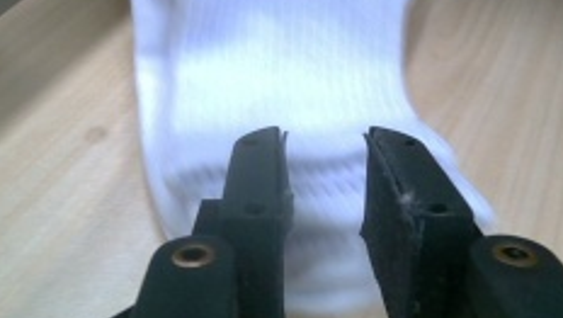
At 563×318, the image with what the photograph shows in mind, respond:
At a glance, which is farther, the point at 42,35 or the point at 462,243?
the point at 42,35

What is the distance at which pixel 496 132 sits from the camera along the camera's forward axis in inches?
7.36

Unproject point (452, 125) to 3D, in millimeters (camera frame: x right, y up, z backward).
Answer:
(60, 12, -185)

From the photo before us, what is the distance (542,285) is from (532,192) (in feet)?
0.404

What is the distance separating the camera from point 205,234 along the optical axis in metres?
0.075

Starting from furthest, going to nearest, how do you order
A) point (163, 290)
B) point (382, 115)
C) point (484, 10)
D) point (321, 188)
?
1. point (484, 10)
2. point (382, 115)
3. point (321, 188)
4. point (163, 290)

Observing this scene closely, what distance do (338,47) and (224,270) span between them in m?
0.102

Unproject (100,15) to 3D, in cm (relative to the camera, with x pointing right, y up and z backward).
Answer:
(-6.2, 5.0, -17.9)

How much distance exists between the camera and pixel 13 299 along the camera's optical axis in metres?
0.125

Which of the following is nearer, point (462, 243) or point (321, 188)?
point (462, 243)

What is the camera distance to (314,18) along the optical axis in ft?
0.496

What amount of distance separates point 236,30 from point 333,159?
0.049m

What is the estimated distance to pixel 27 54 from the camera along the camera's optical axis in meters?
0.164

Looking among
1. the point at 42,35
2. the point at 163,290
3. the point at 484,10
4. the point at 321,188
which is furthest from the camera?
the point at 484,10

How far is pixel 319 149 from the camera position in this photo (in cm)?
12.9

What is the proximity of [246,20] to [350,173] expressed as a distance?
0.054 meters

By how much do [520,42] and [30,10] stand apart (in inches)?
7.45

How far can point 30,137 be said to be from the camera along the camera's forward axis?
149 mm

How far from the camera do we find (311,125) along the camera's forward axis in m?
0.137

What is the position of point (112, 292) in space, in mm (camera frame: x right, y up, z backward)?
(-42, -33, -131)

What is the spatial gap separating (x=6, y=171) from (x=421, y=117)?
0.431ft

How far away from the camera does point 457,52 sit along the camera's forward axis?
0.207 m
